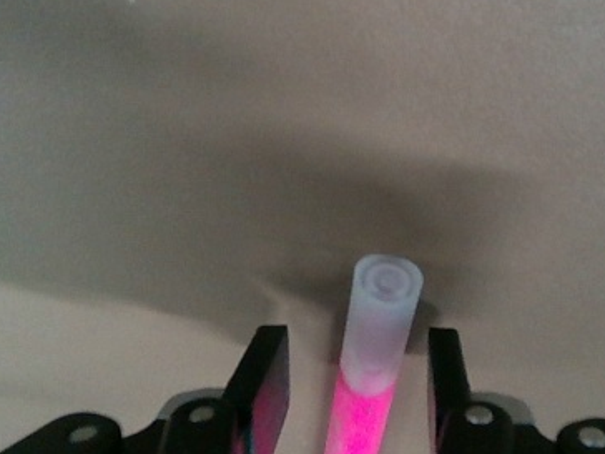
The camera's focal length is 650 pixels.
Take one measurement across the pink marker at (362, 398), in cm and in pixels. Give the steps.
Real span ≈ 1.5 cm
Opposite edges: (334, 394), (389, 403)
Span in pixels = sqrt((389 - 334)^2 + (403 - 394)^2) = 56 px
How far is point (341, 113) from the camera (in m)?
0.124
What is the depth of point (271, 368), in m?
0.144
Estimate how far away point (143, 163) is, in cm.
13.4
